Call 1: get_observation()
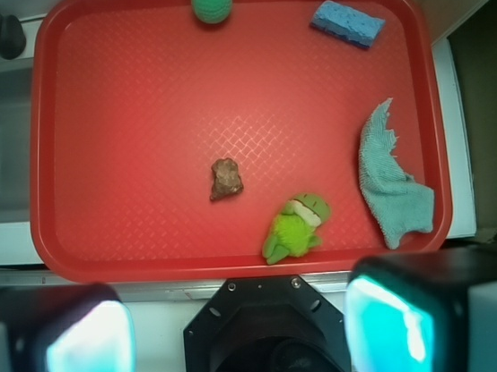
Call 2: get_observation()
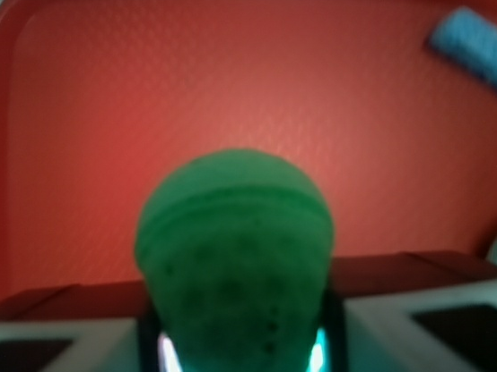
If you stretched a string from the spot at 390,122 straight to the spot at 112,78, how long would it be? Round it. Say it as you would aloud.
eighteen centimetres
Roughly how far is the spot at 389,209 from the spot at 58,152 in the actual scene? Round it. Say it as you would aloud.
twenty-one centimetres
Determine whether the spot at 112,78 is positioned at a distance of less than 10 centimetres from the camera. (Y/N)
N
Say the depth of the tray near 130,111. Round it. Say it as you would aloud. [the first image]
twenty-nine centimetres
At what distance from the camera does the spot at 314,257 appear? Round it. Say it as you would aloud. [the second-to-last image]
twenty-seven centimetres
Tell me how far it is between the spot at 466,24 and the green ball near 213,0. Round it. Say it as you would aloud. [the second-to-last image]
twenty-six centimetres
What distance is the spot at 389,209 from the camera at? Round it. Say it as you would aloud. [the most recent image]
eighteen centimetres
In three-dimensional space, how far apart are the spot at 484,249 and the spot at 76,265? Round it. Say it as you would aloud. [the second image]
twenty-six centimetres
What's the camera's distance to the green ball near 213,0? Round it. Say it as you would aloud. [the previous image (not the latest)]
twenty-eight centimetres
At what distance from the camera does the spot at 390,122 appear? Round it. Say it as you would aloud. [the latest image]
eighteen centimetres
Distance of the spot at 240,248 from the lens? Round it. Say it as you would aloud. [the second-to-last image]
twenty-eight centimetres
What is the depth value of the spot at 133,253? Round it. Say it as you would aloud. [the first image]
twenty-eight centimetres
